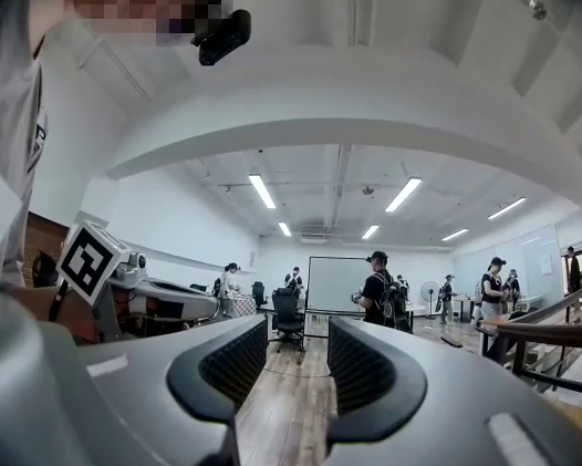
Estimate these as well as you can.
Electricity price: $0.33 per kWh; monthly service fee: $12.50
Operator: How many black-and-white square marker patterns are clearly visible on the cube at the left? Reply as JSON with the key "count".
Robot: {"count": 1}
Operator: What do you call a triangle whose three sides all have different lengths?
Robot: A scalene triangle
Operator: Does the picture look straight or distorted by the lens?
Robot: It looks distorted, with the wide-angle lens bending straight lines into curves.
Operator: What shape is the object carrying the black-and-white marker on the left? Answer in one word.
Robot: Cube
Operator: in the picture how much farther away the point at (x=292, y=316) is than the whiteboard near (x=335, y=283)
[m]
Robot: roughly 0.52 m
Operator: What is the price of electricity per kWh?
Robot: The electricity price is $0.33 per kWh.
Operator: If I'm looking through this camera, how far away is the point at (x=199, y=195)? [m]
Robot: roughly 3.52 m
